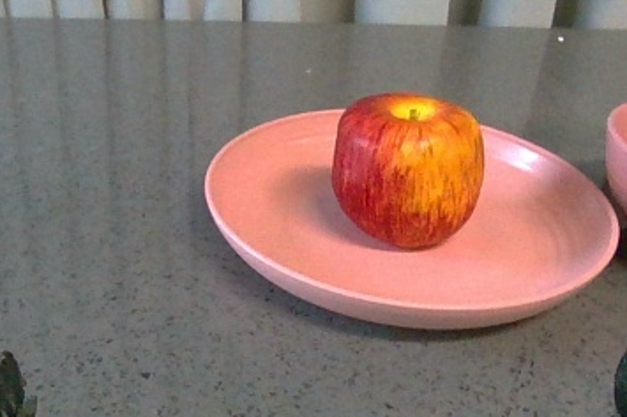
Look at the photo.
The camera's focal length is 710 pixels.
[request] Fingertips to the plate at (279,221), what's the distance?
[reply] 249 mm
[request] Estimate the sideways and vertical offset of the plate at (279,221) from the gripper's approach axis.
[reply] right by 10 mm, down by 110 mm
